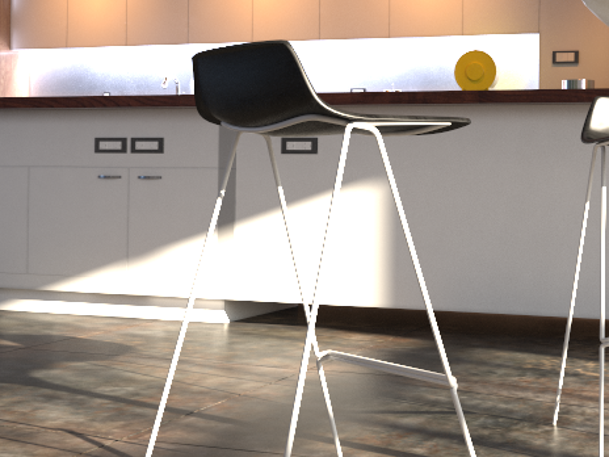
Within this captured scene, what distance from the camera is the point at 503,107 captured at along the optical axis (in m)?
4.43

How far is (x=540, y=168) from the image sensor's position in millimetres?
4380

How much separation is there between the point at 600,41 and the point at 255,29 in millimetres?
2300

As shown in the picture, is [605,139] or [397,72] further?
[397,72]

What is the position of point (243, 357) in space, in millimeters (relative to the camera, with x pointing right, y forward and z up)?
(-206, 4018, -441)

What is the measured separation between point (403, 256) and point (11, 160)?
1907mm

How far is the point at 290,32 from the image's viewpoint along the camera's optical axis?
7660 millimetres

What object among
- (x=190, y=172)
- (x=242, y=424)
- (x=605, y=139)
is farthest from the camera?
(x=190, y=172)

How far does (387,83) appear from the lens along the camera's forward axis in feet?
25.1

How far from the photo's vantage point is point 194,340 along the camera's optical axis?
4438 millimetres

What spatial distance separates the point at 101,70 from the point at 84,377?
5232 mm

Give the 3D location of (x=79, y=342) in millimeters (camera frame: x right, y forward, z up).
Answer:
(-830, 4383, -418)

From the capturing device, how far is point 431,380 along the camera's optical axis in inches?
80.0

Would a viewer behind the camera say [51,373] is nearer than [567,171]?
Yes

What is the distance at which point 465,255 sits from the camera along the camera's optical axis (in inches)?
177

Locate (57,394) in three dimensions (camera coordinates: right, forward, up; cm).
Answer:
(-69, 332, -46)

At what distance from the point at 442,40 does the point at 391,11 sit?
1.30 ft

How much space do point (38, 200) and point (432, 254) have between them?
1.85 m

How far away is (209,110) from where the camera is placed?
2085 millimetres

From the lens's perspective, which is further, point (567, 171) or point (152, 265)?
point (152, 265)

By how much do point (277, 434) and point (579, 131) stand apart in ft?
6.72

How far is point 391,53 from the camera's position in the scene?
7.64m

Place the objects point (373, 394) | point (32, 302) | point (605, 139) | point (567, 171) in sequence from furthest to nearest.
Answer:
point (32, 302) > point (567, 171) > point (373, 394) > point (605, 139)
